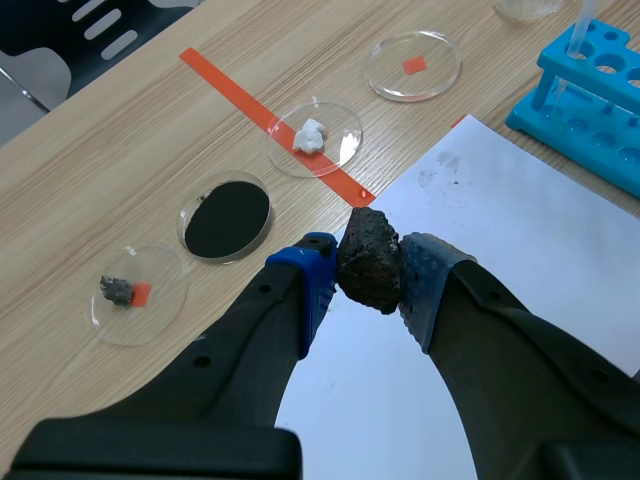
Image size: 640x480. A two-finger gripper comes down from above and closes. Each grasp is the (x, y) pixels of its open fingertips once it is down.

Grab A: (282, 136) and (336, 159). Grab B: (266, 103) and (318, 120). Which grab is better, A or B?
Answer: A

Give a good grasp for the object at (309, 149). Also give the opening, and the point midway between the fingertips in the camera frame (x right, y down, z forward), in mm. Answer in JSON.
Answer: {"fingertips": [[292, 133], [334, 148]], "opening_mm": 47, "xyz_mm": [-10, -99, 368]}

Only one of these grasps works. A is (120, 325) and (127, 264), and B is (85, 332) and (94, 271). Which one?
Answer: A

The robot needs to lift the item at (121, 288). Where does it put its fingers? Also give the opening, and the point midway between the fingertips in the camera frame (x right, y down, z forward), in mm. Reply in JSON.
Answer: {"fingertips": [[94, 301], [152, 285]], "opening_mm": 54, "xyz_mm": [-171, 40, 333]}

